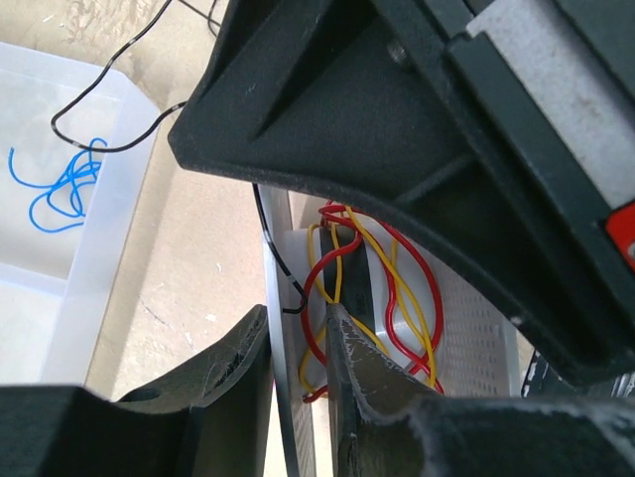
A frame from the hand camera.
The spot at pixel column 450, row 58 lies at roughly sixty-one millimetres from the camera.
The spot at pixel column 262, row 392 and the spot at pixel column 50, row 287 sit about two hundred sixty-eight millimetres from each other.
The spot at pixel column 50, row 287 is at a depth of three hundred twelve millimetres.
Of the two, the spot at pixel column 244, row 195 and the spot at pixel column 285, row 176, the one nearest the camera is the spot at pixel column 285, row 176.
